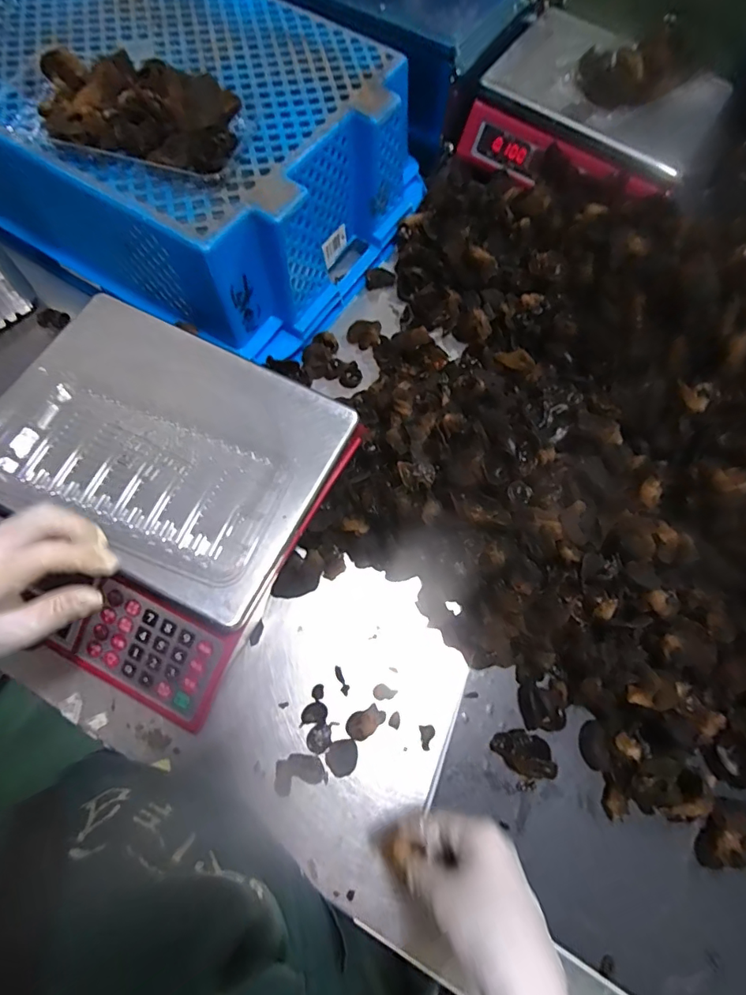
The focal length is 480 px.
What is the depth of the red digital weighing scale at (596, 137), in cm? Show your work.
Edge pixels: (480, 79), (691, 169)
Real size ≈ 32.6 cm
Apparent size = √((691 − 480)² + (169 − 79)²) = 229 px
Distance = focal length × real size ÷ apparent size = 480 × 32.6 ÷ 229 = 68.3 cm
